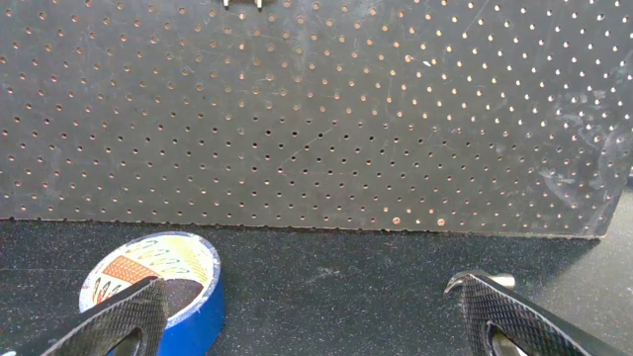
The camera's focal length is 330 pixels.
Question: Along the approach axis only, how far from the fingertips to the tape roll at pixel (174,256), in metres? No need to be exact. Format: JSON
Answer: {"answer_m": 0.13}

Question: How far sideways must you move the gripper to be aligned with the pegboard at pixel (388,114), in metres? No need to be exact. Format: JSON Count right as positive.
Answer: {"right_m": 0.07}

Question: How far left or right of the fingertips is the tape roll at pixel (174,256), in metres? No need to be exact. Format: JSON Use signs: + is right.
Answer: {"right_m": -0.12}

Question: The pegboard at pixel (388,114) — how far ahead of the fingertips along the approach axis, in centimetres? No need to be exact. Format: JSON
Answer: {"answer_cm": 24}

